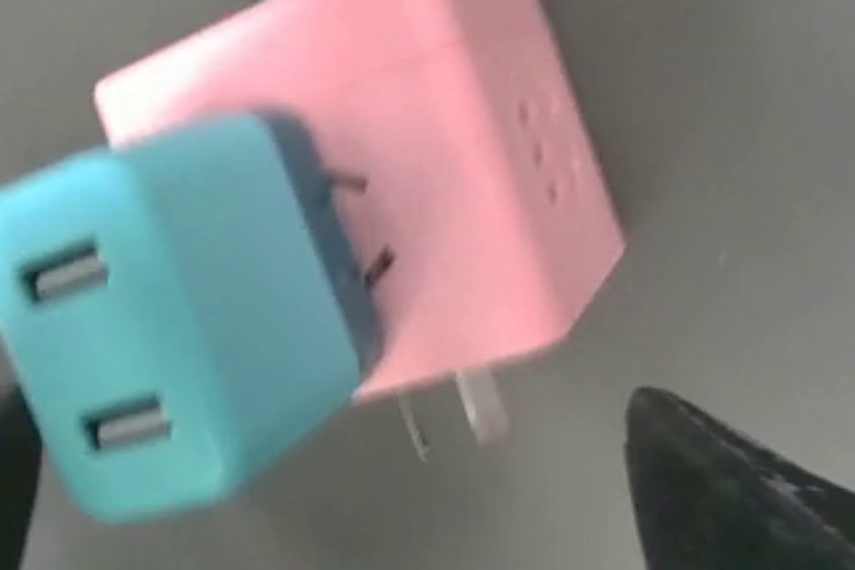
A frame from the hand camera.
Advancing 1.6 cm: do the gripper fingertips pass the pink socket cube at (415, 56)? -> No
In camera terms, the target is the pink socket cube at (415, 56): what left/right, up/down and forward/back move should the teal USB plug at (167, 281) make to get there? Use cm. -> Right 2.8 cm / up 2.9 cm / forward 2.8 cm
